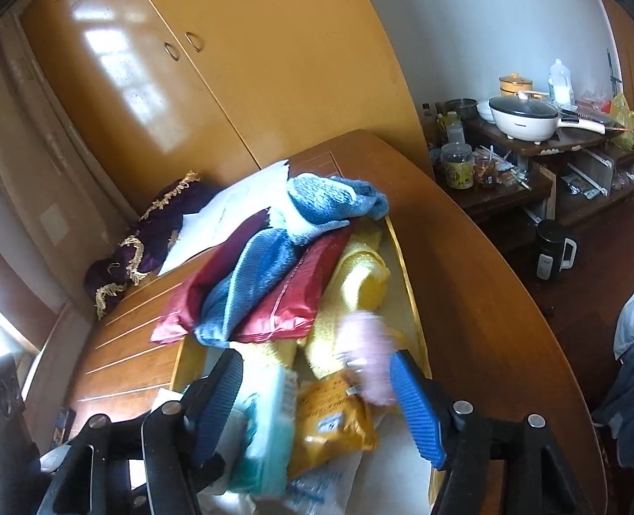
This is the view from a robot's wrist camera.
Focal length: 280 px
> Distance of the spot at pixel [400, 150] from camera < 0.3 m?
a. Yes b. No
b
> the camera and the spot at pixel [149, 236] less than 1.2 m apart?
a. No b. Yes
b
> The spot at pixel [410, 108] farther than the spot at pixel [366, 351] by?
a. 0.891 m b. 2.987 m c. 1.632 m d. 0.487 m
d
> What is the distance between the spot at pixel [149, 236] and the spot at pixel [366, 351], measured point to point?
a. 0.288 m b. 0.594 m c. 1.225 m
b
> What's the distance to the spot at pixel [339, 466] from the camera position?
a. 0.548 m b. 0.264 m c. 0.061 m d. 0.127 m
d
